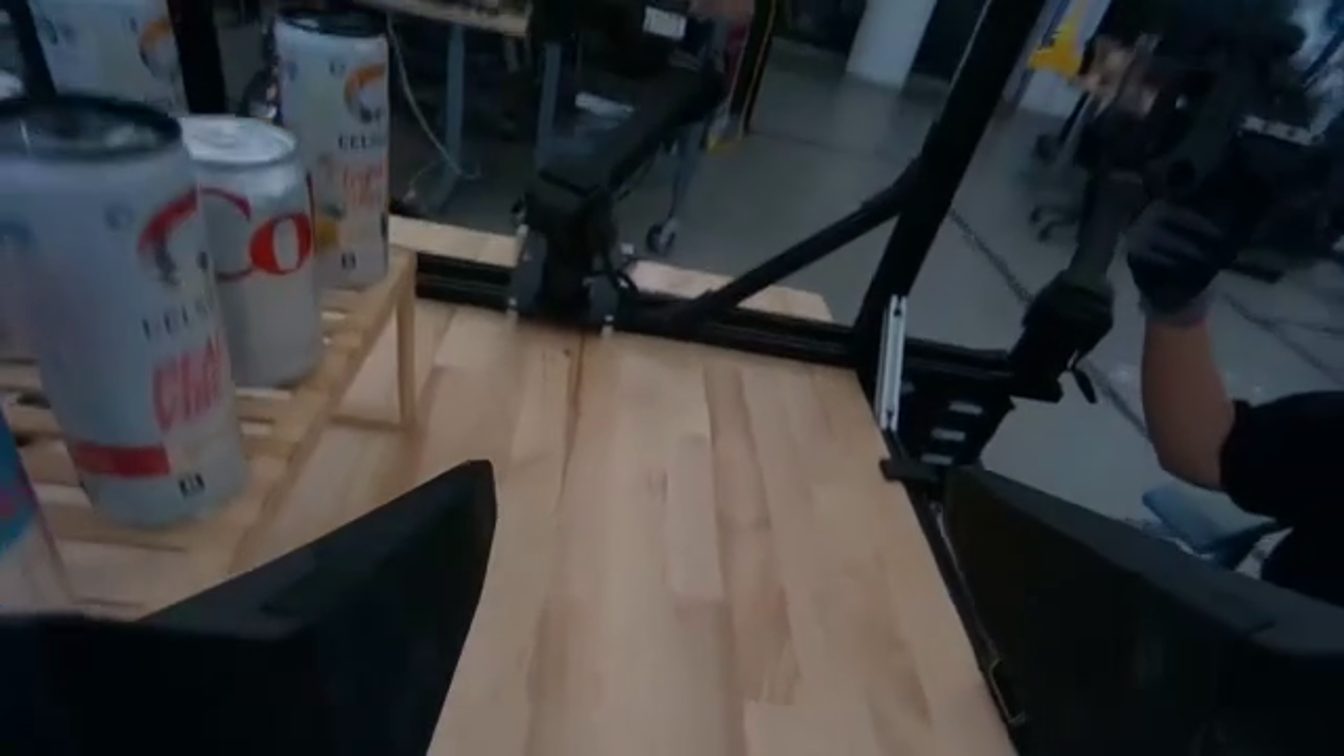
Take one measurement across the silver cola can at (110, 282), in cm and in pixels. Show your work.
Real span ≈ 15.9 cm
Edge pixels: (78, 96), (154, 527)
Apparent span = sqrt((154 - 78)^2 + (527 - 96)^2) = 438 px
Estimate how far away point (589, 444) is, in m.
0.62
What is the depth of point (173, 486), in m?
0.26
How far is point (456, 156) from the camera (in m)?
2.94
